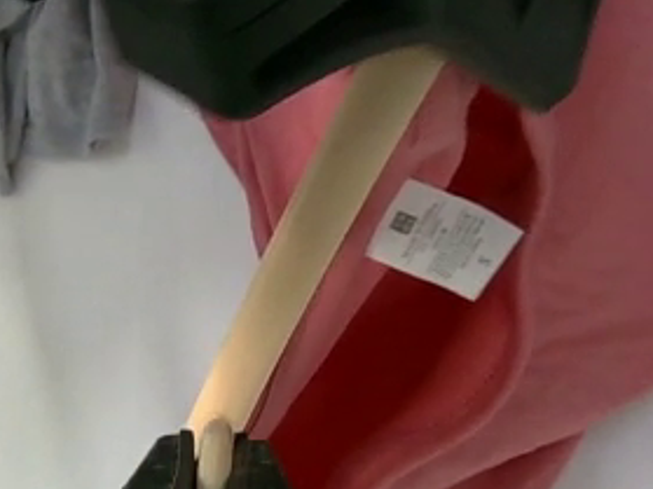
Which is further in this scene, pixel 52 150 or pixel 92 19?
pixel 52 150

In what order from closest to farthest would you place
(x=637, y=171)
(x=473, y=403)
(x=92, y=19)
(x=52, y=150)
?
(x=473, y=403) < (x=637, y=171) < (x=92, y=19) < (x=52, y=150)

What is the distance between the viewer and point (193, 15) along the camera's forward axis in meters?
0.093

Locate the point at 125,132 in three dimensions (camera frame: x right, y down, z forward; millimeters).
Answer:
(-120, -66, 548)

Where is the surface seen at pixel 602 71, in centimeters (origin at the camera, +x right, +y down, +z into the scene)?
(8.3, -5.2, 29.2)

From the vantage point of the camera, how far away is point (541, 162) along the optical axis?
0.276 m

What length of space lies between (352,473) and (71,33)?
0.375m

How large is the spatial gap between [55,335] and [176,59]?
503 millimetres

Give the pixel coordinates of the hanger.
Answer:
[310,216]

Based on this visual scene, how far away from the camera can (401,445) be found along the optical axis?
0.269 meters

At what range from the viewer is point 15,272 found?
59.3cm

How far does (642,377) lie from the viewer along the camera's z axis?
0.370 meters

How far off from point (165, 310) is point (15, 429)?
0.155 metres

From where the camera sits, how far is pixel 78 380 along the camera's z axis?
562mm

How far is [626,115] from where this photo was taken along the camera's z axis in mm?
305

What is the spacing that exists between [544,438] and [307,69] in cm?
28.6

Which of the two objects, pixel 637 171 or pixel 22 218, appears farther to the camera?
pixel 22 218

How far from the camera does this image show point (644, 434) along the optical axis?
0.394 metres
